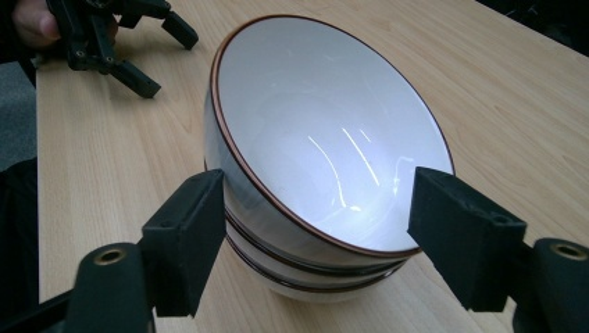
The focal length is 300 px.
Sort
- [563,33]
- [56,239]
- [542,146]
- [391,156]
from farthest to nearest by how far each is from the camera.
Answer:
1. [563,33]
2. [542,146]
3. [56,239]
4. [391,156]

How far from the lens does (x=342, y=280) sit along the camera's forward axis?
126mm

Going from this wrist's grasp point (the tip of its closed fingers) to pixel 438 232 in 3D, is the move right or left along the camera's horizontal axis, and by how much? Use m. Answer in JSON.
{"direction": "right", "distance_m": 0.032}

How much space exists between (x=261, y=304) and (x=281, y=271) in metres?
0.075

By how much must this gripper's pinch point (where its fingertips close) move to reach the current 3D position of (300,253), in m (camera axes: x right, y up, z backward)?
(-0.006, -0.024, -0.002)

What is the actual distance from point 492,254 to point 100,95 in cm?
35.2

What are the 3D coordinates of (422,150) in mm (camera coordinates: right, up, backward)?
(71, 9, -165)

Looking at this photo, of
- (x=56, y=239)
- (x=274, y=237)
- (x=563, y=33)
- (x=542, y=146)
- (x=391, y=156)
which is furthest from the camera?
(x=563, y=33)

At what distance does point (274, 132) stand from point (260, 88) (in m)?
0.026

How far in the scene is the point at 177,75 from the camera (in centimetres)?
33.0

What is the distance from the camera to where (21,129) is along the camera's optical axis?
1090 millimetres

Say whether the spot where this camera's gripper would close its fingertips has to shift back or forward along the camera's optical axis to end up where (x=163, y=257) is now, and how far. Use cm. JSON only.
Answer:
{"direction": "back", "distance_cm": 4.6}

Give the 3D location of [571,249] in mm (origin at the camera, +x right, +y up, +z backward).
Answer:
(59, -17, -64)

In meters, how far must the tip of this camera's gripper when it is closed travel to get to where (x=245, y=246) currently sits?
0.040

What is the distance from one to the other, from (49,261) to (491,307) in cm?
25.1

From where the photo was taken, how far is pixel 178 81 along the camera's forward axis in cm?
32.3

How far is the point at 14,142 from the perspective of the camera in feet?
3.460

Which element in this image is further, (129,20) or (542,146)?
(129,20)

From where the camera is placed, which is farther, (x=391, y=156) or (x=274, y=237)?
(x=391, y=156)

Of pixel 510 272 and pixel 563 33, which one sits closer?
pixel 510 272

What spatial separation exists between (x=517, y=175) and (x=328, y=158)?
0.620 feet

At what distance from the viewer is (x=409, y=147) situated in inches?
6.68

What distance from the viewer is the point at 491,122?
297 millimetres

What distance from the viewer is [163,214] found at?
7.2 cm

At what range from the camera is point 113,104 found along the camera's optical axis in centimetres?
29.8

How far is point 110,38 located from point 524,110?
447 millimetres

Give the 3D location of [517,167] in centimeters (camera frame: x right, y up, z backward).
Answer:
(19.7, 0.0, -26.3)
